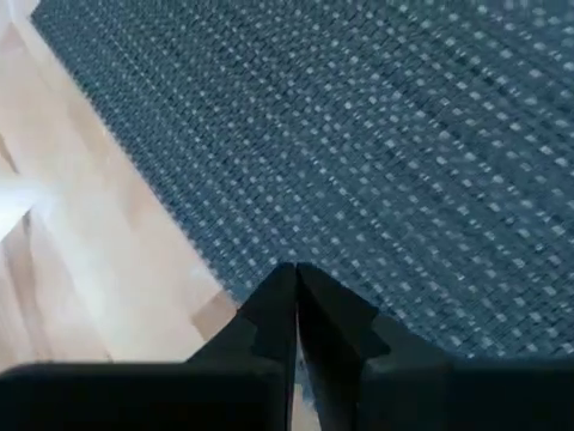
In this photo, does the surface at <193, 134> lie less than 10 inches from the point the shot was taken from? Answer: yes
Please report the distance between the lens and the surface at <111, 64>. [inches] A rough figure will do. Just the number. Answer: 7
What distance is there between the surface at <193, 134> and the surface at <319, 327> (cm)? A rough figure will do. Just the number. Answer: 11
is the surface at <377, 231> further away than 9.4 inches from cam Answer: no
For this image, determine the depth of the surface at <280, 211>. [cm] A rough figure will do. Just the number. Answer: 14
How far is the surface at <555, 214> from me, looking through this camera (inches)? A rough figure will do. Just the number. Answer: 4
